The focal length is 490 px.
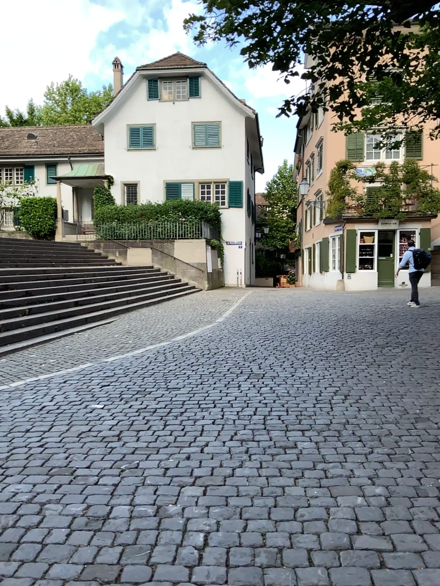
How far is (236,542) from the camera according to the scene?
7.98ft

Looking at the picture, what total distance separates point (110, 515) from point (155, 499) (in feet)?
0.93

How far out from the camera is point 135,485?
307cm

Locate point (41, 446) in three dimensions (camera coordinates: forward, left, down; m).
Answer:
(3.74, 1.38, 1.19)

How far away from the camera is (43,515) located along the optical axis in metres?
2.75

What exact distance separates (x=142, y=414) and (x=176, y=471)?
1.28 meters

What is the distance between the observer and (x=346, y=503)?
278 cm

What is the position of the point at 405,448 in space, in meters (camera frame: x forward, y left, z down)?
(3.49, -1.33, 1.13)

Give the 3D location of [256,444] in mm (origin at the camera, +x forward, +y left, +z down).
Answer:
(3701, -272, 1163)

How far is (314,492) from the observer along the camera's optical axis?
2928 mm

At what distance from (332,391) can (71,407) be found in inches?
102

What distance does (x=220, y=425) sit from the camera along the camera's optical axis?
4.11m

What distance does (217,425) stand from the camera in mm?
4113

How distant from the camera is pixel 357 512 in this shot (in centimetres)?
268

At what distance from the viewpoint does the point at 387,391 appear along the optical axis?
4.81m
